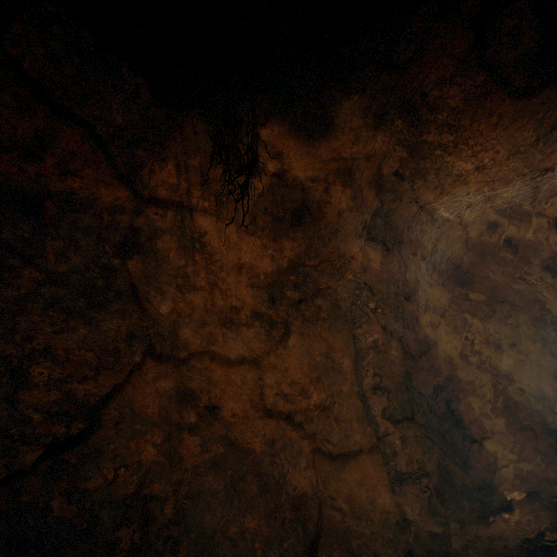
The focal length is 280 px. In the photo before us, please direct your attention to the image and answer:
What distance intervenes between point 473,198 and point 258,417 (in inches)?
165

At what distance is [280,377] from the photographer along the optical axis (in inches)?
122

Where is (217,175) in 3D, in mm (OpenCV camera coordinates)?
(-622, -1045, 2822)

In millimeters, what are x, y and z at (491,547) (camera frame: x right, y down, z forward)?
(2494, 3157, 3264)

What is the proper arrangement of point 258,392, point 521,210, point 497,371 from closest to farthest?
point 258,392 → point 521,210 → point 497,371

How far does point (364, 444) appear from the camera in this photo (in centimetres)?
356

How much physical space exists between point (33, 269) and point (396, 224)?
4.60 meters

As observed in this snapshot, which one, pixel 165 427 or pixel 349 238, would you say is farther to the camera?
pixel 349 238

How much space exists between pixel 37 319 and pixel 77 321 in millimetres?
263

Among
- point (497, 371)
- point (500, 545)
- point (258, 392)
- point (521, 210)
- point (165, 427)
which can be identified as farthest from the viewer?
point (497, 371)

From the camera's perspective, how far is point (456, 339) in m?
5.91

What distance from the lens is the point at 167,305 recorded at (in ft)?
9.06

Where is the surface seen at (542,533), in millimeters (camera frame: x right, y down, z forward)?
(3192, 3087, 3365)

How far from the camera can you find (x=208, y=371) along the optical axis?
9.48 ft

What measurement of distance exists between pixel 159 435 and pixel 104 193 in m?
2.12

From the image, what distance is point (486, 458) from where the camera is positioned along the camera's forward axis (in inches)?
199

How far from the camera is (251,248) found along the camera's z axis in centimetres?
328

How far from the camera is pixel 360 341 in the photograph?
15.3 feet

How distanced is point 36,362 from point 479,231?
281 inches

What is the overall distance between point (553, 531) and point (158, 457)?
4.73m

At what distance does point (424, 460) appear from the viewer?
397 cm

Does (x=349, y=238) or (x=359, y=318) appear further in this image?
(x=359, y=318)

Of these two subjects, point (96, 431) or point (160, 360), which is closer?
point (96, 431)
